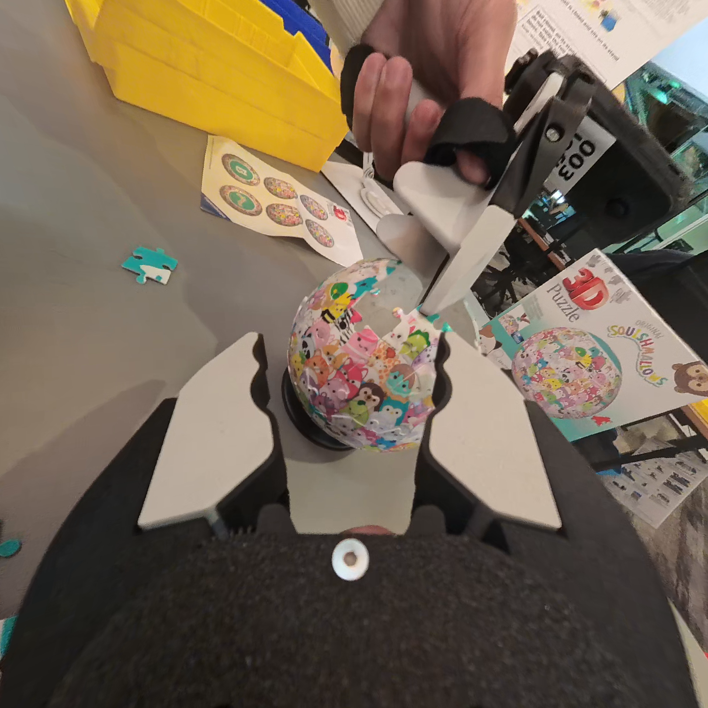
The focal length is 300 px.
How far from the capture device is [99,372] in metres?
0.167

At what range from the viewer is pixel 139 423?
0.166 metres

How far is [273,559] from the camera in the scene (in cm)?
4.9

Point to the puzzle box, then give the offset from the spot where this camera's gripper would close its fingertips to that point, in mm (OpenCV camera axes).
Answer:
[590, 352], offset (290, 8, 220)

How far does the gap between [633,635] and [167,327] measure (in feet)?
0.791

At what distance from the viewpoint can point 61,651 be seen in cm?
4.3

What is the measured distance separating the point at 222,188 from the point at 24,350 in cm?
24.2

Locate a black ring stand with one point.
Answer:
[302, 417]

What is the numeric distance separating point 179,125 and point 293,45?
0.970 ft

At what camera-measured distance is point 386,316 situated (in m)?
0.148

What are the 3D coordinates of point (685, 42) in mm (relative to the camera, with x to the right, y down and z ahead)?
(3736, -3512, 3346)

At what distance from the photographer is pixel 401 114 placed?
159mm

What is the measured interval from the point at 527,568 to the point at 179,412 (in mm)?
87

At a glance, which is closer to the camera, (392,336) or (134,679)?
(134,679)

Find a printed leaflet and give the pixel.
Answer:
(276, 203)

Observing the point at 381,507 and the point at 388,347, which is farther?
the point at 381,507

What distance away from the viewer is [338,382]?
0.150 m

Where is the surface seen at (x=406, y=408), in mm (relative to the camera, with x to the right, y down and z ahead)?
(26, 28, 151)

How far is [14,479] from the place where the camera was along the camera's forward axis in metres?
0.129

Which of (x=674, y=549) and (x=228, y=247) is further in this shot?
(x=674, y=549)

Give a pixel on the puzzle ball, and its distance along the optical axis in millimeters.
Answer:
[360,379], 146 millimeters
